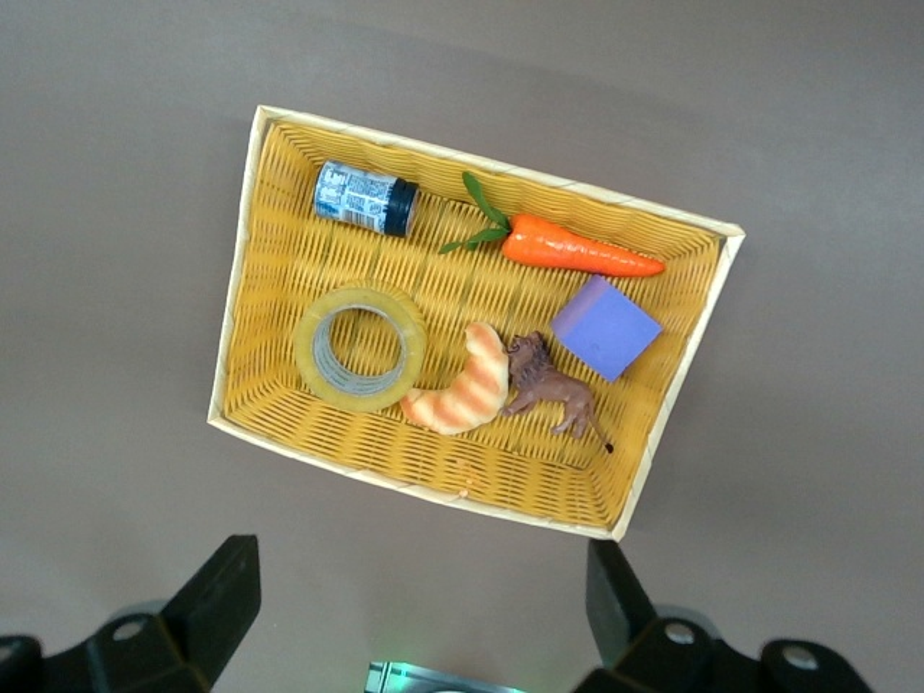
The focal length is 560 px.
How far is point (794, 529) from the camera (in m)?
0.554
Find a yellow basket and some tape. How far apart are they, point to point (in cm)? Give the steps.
Yellow basket: pixel (511, 469), depth ≈ 53.0 cm
Tape: pixel (348, 390), depth ≈ 50.4 cm
Offset in the image plane ≈ 16.8 cm
Depth offset = 53.0 - 50.4 = 2.6 cm
Straight-line distance = √(offset in the image plane² + depth offset²) = √(16.8² + 2.6²) = 17.0 cm
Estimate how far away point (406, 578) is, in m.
0.597
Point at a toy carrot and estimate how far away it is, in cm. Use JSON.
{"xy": [537, 241], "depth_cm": 46.6}
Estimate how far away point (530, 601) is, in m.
0.595
